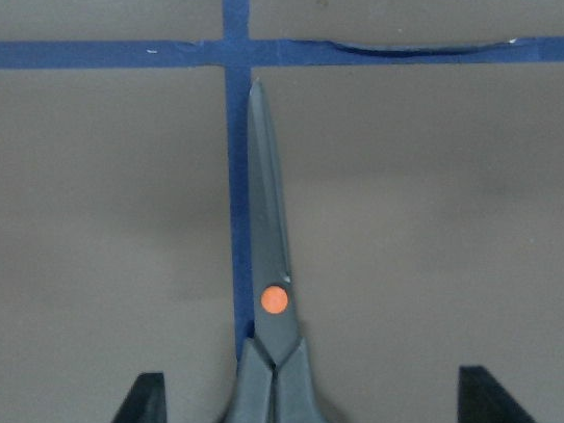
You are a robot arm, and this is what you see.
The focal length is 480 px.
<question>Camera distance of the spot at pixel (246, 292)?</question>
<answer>Its depth is about 19 cm.</answer>
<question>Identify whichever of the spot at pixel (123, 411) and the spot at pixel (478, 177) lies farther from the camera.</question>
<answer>Looks like the spot at pixel (478, 177).</answer>
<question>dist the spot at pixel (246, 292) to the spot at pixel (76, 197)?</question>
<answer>Estimated: 7 cm.</answer>
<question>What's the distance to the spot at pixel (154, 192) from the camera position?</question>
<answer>Approximately 18 cm.</answer>
